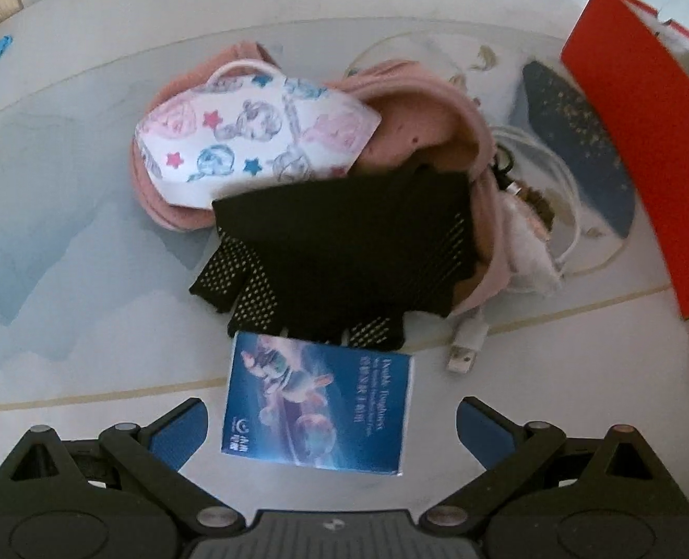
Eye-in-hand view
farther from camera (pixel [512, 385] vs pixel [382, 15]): pixel [382, 15]
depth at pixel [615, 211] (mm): 239
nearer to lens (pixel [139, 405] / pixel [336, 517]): pixel [336, 517]
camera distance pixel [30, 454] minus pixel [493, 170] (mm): -147
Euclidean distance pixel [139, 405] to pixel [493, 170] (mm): 231
